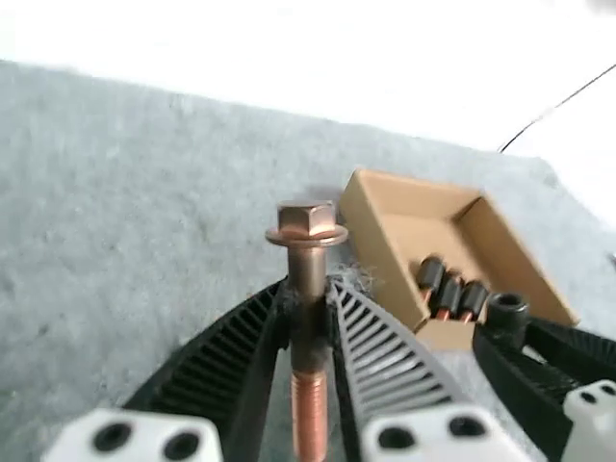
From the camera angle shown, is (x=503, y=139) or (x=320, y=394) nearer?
(x=320, y=394)

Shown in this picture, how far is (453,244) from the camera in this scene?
0.424 m

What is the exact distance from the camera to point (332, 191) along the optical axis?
1.360 ft

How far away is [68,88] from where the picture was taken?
37.2 cm

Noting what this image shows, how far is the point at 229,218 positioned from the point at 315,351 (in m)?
0.230

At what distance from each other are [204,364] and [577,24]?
0.660 m

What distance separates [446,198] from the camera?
428mm

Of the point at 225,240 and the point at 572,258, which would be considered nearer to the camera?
the point at 225,240

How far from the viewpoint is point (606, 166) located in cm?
84.5

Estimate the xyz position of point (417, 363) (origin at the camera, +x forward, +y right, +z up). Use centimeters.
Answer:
(8.8, 2.2, -2.7)

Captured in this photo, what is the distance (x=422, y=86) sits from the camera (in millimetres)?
545

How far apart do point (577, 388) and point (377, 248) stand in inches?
7.05

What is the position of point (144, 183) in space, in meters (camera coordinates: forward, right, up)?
(0.325, -0.121, 0.036)

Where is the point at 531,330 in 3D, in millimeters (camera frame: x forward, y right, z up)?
(210, 108, -48)

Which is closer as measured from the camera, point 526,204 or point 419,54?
point 419,54

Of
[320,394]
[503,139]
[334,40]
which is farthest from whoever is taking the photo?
[503,139]

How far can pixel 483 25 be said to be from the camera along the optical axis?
51.1 cm

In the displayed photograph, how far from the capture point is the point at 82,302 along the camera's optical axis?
23.9 cm

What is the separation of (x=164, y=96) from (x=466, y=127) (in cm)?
42.2

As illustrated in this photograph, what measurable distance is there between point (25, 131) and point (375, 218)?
26.6 cm

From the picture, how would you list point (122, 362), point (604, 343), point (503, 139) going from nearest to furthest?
point (604, 343), point (122, 362), point (503, 139)

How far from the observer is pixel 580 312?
1.394 feet

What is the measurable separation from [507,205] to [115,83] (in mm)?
460
